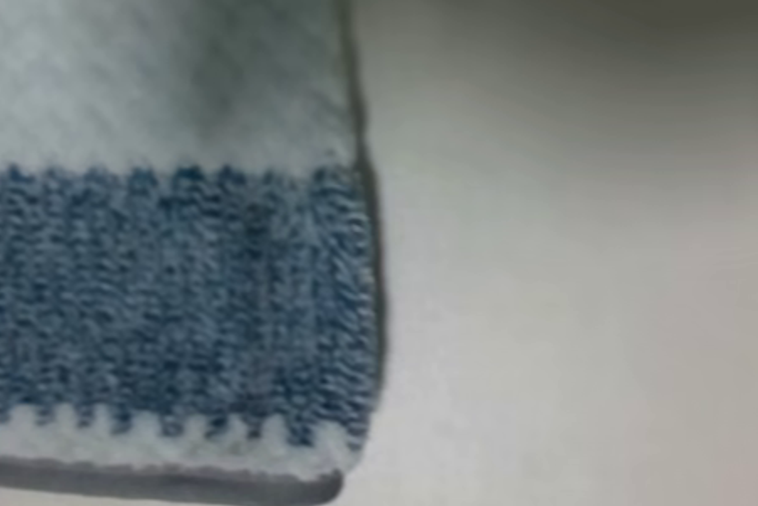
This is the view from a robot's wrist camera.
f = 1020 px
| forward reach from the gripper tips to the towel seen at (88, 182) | 6 cm. |
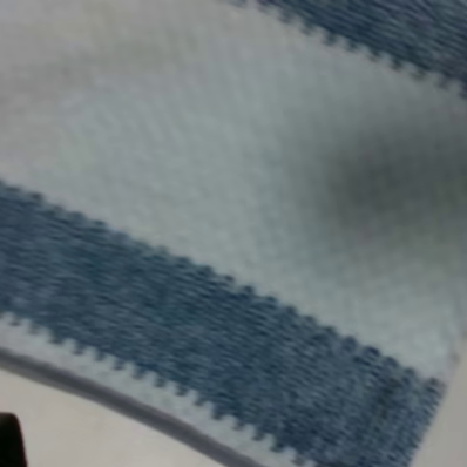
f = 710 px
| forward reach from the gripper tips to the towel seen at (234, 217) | 14 cm. |
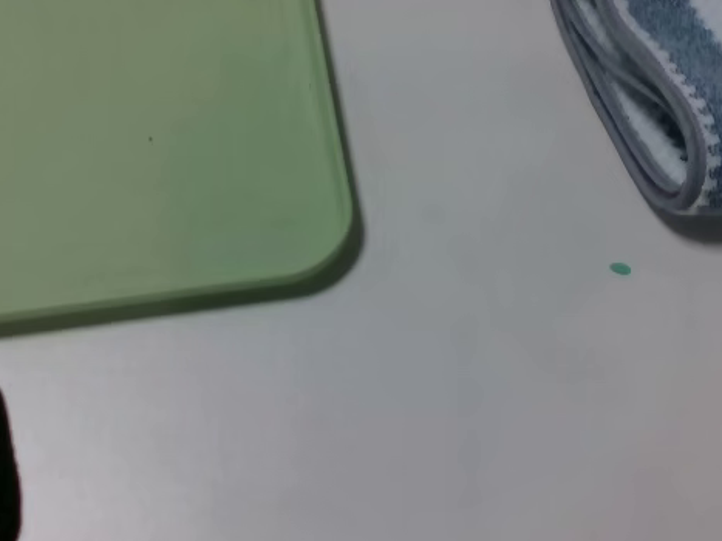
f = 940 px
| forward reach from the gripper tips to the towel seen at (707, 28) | 33 cm. |
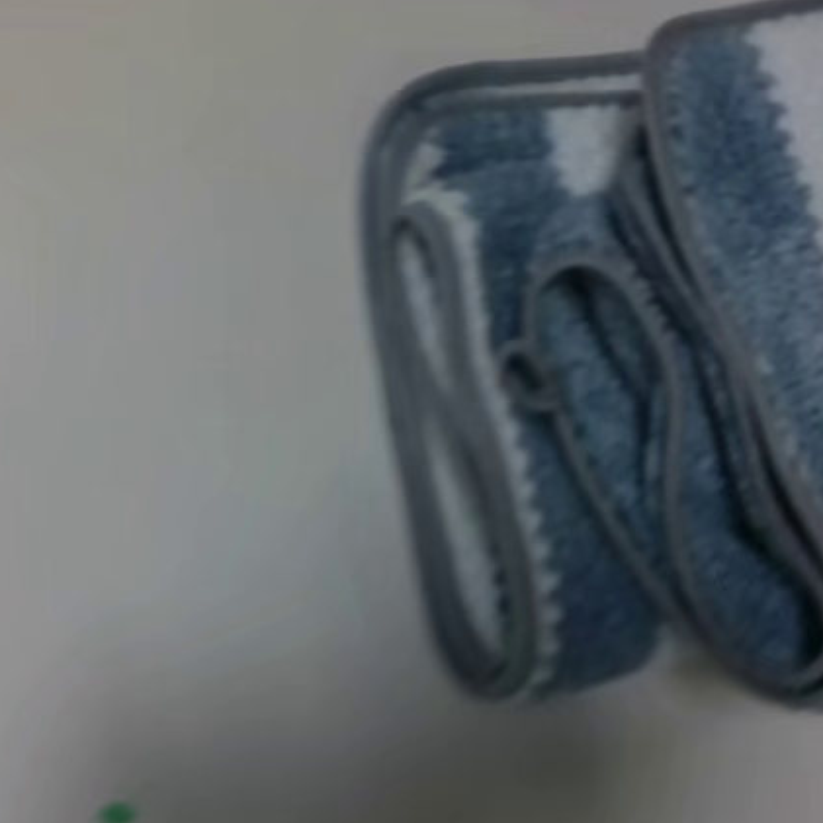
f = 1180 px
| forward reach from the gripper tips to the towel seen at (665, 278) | 19 cm. |
